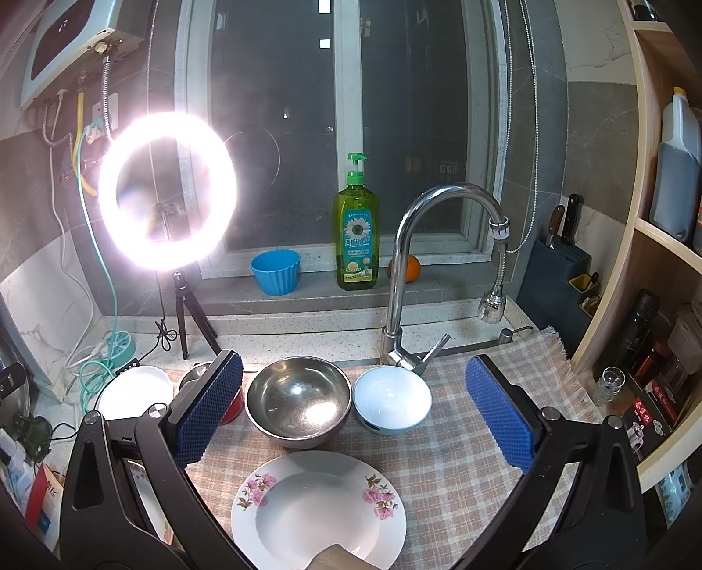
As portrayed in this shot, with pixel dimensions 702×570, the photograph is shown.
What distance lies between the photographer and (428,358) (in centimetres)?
41.3

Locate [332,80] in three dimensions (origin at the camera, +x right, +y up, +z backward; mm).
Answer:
(-42, 426, -474)

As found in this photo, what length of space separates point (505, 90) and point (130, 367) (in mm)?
1088

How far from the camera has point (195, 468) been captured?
0.879ft

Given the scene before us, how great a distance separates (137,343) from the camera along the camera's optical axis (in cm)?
52.4

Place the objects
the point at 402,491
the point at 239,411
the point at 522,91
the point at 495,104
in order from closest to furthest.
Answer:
the point at 402,491
the point at 239,411
the point at 522,91
the point at 495,104

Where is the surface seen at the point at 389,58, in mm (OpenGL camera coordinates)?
(85, 491, -458)

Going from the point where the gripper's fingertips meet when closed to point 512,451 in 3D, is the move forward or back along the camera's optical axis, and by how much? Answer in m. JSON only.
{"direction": "back", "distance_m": 0.065}

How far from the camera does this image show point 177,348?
0.53 metres

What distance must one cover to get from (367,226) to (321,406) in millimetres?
335

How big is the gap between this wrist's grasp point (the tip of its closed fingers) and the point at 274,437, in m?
0.23

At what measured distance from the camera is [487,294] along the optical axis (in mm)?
443

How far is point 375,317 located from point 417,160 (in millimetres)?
388

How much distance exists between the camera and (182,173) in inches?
20.03

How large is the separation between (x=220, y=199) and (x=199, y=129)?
118 millimetres

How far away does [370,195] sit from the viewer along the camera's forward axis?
50.8 cm

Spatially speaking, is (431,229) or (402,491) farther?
(431,229)

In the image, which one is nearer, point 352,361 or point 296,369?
point 296,369

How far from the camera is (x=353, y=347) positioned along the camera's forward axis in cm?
55.7

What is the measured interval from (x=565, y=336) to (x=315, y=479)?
0.55 meters

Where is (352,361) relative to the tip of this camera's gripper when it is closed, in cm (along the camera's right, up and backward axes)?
(0.1, -13.1, -39.3)

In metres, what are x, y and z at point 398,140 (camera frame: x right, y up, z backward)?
(0.108, 0.318, -0.565)

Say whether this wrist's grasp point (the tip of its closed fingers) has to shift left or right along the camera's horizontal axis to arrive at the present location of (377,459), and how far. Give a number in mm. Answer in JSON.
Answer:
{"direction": "right", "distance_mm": 33}

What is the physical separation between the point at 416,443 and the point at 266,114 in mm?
684

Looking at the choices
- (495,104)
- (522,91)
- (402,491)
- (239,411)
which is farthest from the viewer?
(495,104)

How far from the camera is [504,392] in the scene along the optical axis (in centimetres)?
7.7

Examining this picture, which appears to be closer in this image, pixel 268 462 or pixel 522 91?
pixel 268 462
